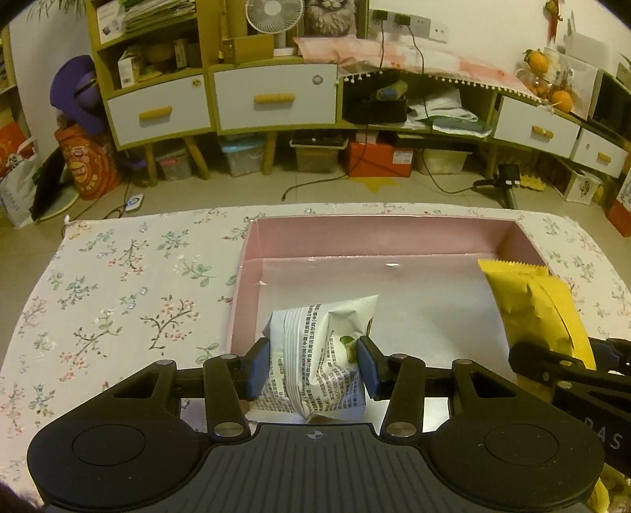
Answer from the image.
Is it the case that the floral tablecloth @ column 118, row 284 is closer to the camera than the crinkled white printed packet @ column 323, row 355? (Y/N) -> N
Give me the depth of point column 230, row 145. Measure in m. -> Roughly 0.883 m
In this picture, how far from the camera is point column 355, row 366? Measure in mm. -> Roughly 135 mm
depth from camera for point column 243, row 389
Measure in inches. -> Roughly 3.7 in
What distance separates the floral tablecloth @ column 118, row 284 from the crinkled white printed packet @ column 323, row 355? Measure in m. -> Roughly 0.226 m
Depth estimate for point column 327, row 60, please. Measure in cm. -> Roughly 66.9 cm
